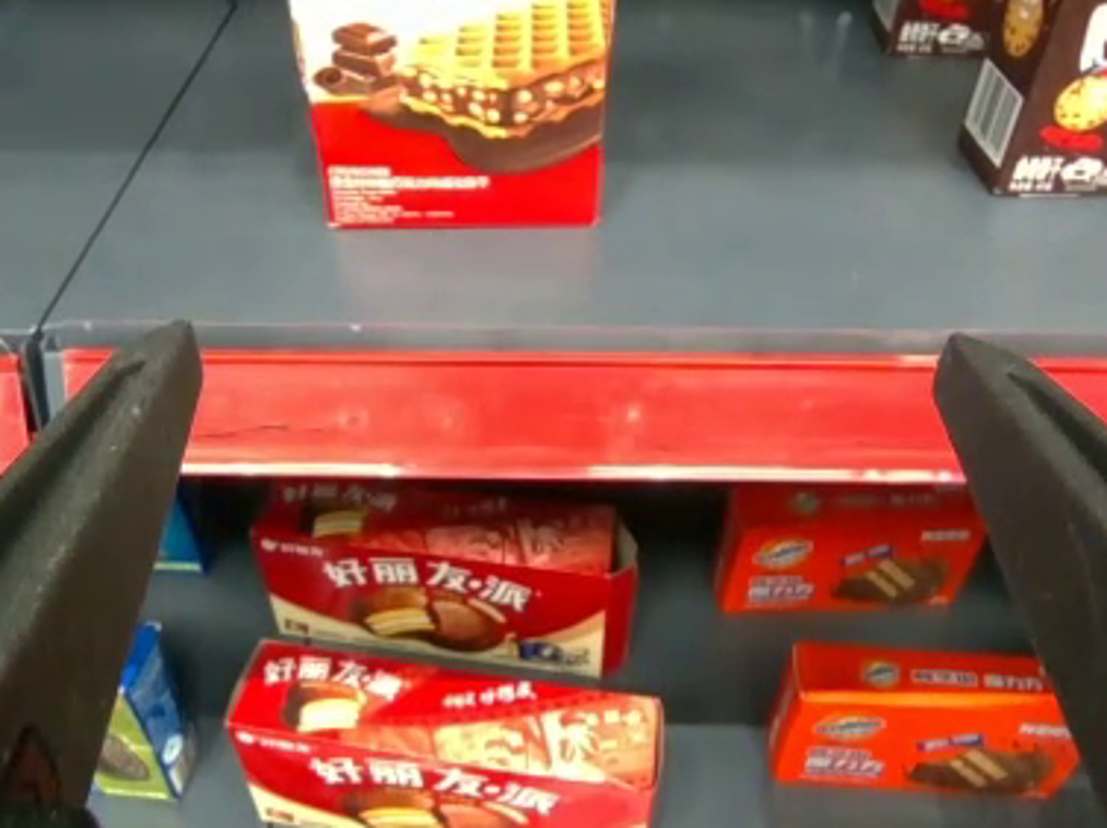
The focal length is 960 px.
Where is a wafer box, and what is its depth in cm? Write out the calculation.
Location: (462, 36)
Endpoints: (295, 44), (612, 44)
Size in pixels = 612 - 295 = 317 px
Real size ≈ 9.1 cm
Distance = focal length · real size / size in pixels = 960 · 9.1 / 317 = 27.6 cm
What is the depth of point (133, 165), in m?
0.34
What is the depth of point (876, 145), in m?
0.36
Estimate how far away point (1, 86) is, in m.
0.40
